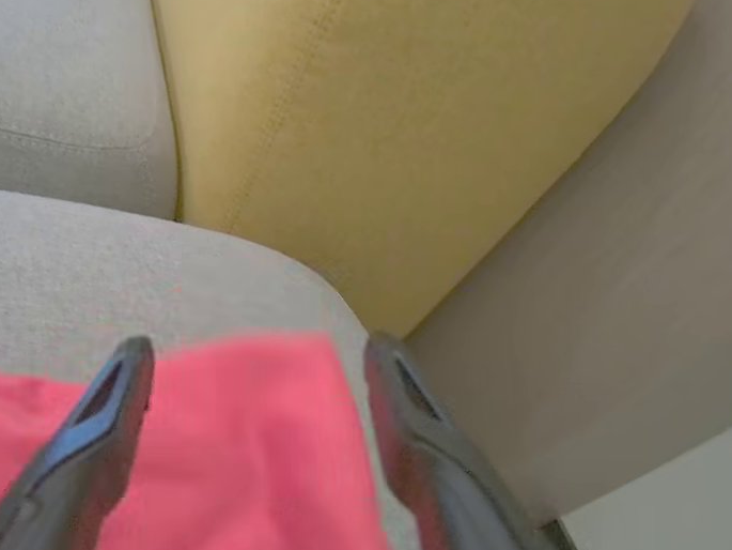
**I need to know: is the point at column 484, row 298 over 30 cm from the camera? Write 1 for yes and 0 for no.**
1

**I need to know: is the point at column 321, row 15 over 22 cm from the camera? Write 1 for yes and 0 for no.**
1

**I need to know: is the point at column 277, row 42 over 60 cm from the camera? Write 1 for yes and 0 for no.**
0

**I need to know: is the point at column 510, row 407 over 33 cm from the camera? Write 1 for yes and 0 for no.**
1

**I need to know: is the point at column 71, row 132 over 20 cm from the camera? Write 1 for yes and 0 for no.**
1

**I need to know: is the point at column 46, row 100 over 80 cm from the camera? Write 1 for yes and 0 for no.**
0

